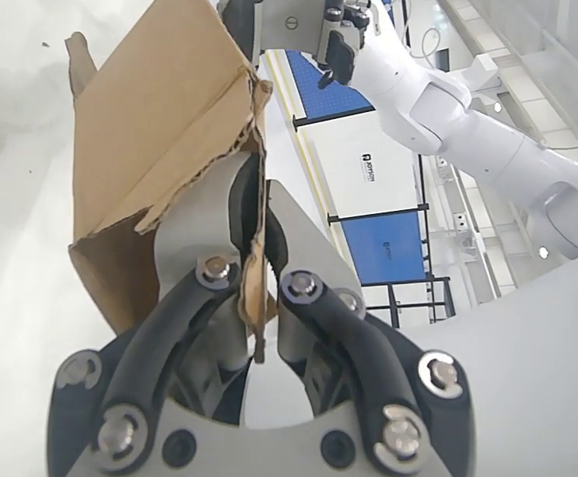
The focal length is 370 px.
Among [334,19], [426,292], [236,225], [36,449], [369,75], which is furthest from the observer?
[426,292]

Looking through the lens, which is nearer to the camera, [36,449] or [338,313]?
[338,313]

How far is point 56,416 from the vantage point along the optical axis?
0.220ft

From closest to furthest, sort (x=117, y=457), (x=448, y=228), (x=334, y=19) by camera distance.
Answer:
(x=117, y=457) < (x=334, y=19) < (x=448, y=228)

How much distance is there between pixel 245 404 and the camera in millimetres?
577

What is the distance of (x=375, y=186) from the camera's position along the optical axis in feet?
12.918

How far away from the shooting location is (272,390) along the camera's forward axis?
0.564m

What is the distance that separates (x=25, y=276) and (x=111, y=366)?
0.241 meters

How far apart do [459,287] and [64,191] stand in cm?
553.8

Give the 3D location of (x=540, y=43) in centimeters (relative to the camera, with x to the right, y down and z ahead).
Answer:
(357.8, -273.4, 501.0)

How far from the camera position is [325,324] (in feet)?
0.271

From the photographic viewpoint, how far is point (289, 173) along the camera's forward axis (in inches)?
122.66

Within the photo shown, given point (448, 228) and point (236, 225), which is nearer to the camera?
point (236, 225)

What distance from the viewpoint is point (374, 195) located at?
4.028 m

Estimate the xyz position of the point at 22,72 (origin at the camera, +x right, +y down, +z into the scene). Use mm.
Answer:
(-208, -127, 258)

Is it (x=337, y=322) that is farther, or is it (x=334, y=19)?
(x=334, y=19)

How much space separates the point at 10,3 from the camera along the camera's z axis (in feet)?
0.807

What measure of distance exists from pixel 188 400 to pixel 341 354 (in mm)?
33

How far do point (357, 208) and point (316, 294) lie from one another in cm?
420.3

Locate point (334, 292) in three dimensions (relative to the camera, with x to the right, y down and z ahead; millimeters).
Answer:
(11, 13, 90)

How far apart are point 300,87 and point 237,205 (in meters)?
3.410

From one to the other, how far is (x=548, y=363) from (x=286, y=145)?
9.712 ft

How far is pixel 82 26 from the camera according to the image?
12.54 inches
